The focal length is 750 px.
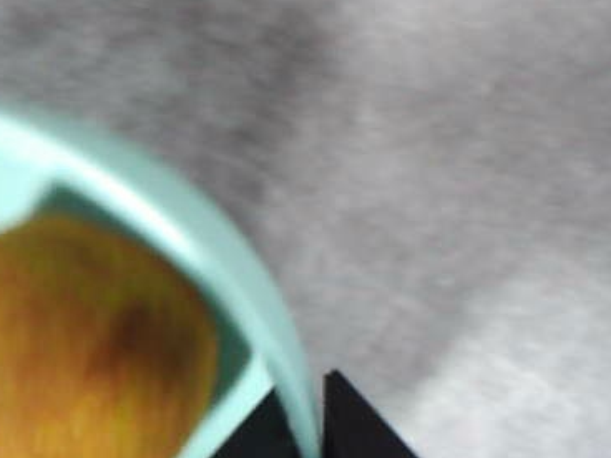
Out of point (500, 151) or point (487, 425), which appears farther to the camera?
point (487, 425)

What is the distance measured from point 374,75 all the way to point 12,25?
0.226 feet

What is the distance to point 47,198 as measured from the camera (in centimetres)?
13.4

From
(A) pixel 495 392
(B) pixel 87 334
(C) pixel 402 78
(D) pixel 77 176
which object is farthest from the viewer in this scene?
(A) pixel 495 392

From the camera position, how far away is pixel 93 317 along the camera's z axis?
117 millimetres

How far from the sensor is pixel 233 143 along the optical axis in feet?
0.478

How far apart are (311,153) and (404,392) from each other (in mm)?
56

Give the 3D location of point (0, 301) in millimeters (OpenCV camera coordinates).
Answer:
(-46, 11, 115)

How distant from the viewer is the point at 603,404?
0.157 meters

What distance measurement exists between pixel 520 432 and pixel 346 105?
8.0 cm

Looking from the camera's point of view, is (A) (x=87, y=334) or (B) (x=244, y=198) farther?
(B) (x=244, y=198)

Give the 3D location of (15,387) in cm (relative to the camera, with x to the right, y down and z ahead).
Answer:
(-4.3, 2.3, 11.1)

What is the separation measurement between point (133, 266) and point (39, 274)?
0.050 ft

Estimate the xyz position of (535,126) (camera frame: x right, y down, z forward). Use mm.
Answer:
(43, -19, 139)

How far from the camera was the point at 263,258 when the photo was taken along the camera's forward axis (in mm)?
153

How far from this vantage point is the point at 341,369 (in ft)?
0.525

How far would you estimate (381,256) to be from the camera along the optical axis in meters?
0.151

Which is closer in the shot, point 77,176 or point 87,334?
point 77,176

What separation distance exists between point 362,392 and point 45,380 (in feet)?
0.236

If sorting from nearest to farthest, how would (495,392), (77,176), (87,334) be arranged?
1. (77,176)
2. (87,334)
3. (495,392)

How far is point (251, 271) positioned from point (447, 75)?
0.172 ft

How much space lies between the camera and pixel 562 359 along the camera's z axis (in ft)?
0.507

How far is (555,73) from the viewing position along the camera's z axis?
13.6 cm
